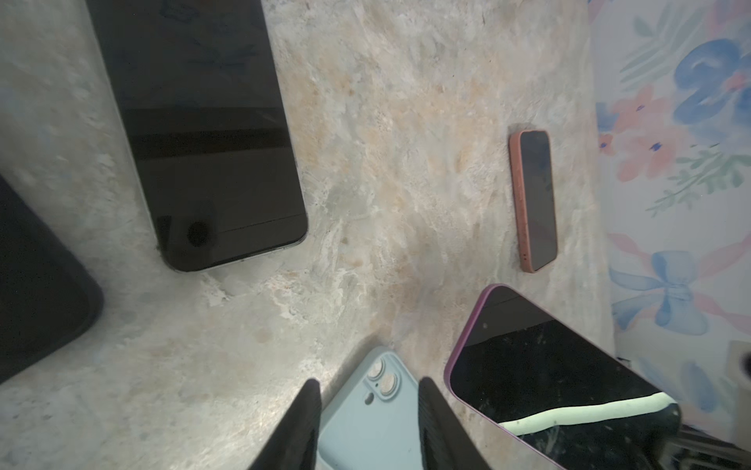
Input: Assuming x increases rightward, does the phone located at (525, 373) have a smaller x-coordinate than the image's centre pixel?
Output: no
Input: If the phone were pushed to the left in the image, would it end up nearer the photo's centre?
Output: yes
